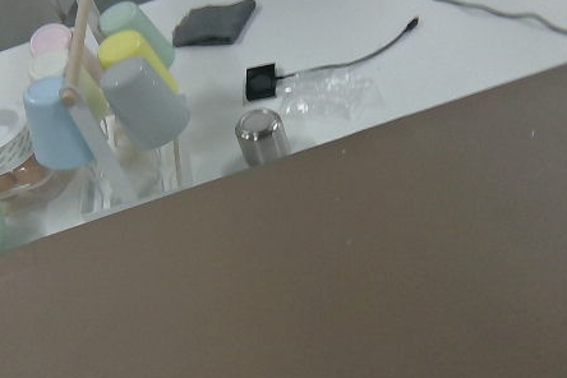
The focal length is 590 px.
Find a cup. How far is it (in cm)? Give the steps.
Position in the image: (153, 115)
Edge pixels: (116, 64), (173, 139)
Size in pixels = sqrt((173 - 116)**2 + (139 - 64)**2) = 94 px
Physical size ~ 9.0 cm
Distance from the camera = focal length * physical size / size in pixels = 590 * 9.0 / 94 = 56.5 cm
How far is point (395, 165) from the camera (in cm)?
51.7
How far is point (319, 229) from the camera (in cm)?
48.3
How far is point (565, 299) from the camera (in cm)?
39.2
